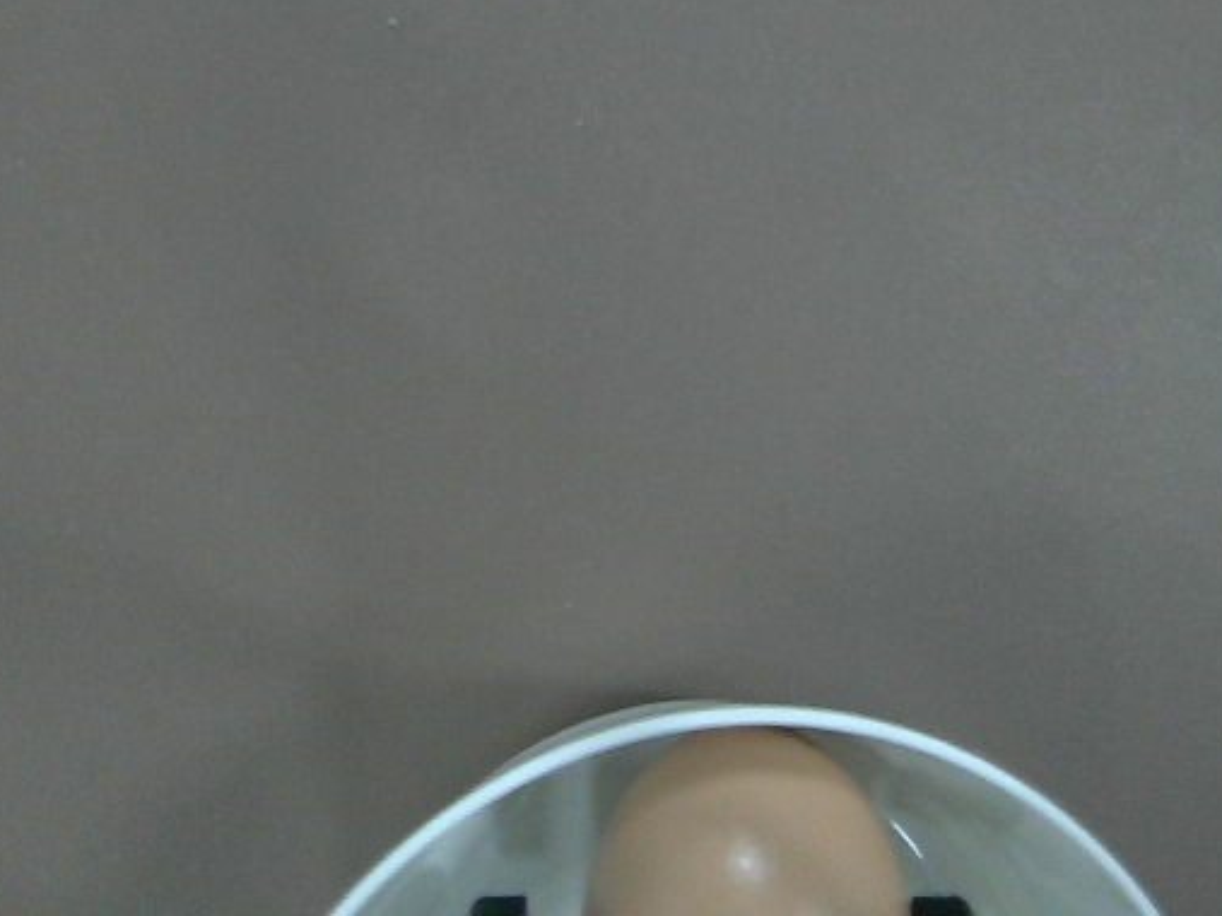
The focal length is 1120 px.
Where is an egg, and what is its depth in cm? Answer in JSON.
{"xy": [743, 825], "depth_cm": 13.4}
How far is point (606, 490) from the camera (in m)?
0.171
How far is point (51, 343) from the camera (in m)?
0.164
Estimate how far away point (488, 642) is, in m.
0.169
